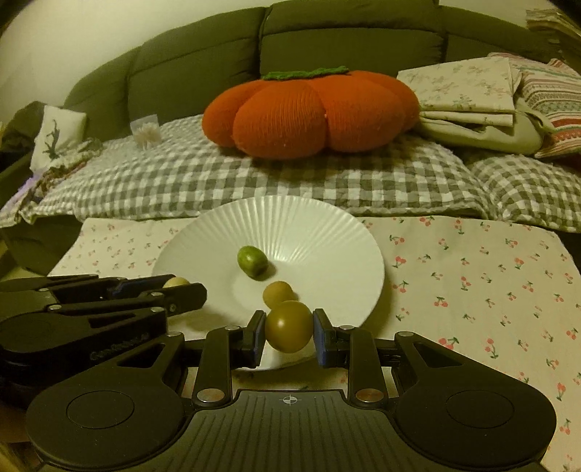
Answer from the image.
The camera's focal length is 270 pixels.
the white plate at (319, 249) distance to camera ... 27.4 cm
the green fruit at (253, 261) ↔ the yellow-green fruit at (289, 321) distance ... 13.6 cm
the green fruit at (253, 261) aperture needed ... 3.3 cm
